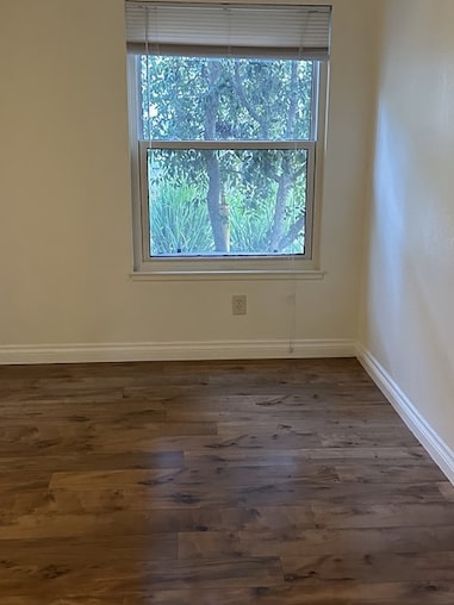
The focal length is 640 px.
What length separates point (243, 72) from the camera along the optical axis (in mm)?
3519

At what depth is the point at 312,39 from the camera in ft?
11.4

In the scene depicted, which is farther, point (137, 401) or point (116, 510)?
point (137, 401)

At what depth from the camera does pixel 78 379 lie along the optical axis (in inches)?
142

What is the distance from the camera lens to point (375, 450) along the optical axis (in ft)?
9.38

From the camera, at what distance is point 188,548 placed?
2196 mm

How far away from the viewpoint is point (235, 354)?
3913mm

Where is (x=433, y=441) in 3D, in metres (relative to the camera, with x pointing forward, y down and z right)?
(2.80, 0.60, 0.90)

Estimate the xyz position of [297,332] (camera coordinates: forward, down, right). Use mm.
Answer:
(3915, 184, 430)

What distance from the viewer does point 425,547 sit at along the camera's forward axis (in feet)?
7.27

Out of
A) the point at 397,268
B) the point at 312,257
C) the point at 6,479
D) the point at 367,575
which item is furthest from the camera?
the point at 312,257

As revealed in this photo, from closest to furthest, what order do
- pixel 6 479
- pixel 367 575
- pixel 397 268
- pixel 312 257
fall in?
1. pixel 367 575
2. pixel 6 479
3. pixel 397 268
4. pixel 312 257

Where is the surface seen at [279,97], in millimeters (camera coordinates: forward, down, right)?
(3578, -1159, 296)

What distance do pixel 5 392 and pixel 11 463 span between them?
2.57 feet

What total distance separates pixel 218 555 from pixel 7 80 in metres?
2.63

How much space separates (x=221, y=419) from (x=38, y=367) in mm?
1274

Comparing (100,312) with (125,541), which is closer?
(125,541)

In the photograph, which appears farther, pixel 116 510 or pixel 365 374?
pixel 365 374

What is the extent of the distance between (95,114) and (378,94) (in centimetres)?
155

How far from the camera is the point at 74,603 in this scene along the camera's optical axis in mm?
1960

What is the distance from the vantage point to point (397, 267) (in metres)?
3.25

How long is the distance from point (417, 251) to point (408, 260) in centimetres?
13

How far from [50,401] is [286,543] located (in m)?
1.60
